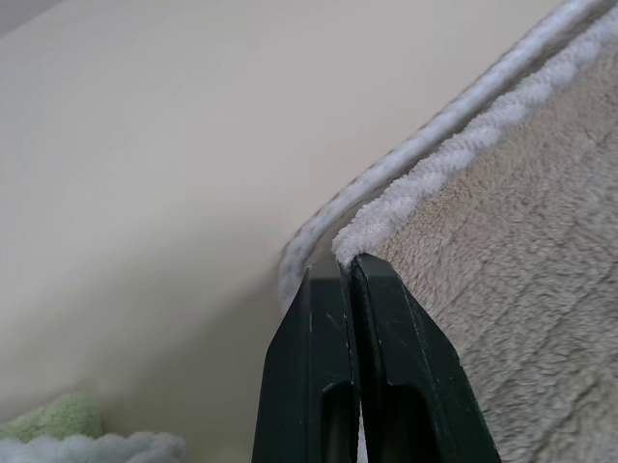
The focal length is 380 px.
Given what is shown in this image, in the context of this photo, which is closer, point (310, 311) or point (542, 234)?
point (310, 311)

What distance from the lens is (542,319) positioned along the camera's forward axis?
8.8cm

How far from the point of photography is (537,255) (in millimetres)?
97

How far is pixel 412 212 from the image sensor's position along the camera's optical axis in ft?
0.344

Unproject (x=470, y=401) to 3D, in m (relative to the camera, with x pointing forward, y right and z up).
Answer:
(0.057, 0.024, -0.026)

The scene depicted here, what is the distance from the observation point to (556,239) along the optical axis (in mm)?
98

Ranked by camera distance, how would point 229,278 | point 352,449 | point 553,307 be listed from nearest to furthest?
point 352,449 < point 553,307 < point 229,278

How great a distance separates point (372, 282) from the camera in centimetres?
7.5

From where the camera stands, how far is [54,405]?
0.129 m

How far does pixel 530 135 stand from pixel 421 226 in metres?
0.046

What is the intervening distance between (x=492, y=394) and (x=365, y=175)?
0.221 ft

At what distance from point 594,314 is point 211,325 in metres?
0.114

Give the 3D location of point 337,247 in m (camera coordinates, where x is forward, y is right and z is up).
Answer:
(0.090, 0.007, -0.003)

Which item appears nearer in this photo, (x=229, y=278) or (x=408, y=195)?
(x=408, y=195)

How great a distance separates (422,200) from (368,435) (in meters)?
0.063

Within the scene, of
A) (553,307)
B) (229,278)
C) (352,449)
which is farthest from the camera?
(229,278)

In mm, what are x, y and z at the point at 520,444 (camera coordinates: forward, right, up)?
(76, 43, -43)

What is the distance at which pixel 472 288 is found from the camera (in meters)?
0.095

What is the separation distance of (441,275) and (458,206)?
21 mm

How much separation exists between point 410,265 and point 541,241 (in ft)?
0.112

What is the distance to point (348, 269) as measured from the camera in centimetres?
8.6

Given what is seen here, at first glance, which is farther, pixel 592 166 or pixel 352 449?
pixel 592 166

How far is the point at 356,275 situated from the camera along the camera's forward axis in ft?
0.264
